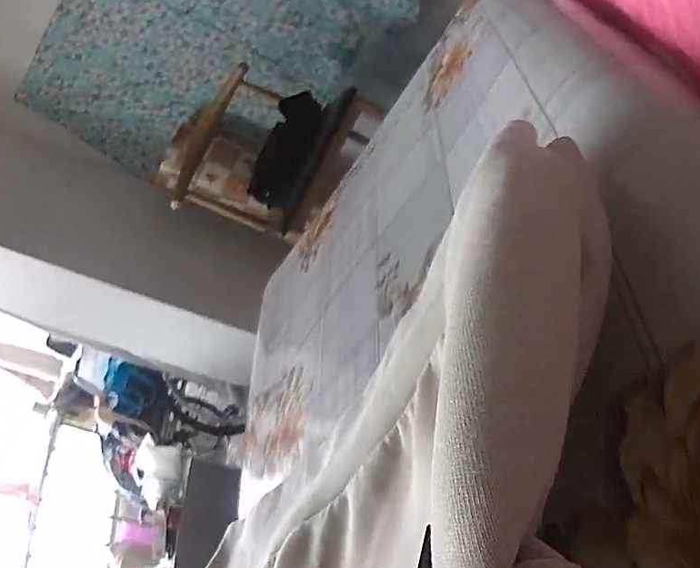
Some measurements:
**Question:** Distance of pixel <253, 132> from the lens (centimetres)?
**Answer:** 197 centimetres

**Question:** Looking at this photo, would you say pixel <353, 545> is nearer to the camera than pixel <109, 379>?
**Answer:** yes

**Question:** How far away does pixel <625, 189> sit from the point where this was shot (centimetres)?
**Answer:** 20 centimetres

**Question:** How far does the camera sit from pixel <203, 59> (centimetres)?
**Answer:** 180 centimetres

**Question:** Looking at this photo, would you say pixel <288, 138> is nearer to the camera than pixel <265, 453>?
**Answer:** no

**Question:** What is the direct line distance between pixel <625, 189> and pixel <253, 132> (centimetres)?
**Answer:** 190 centimetres

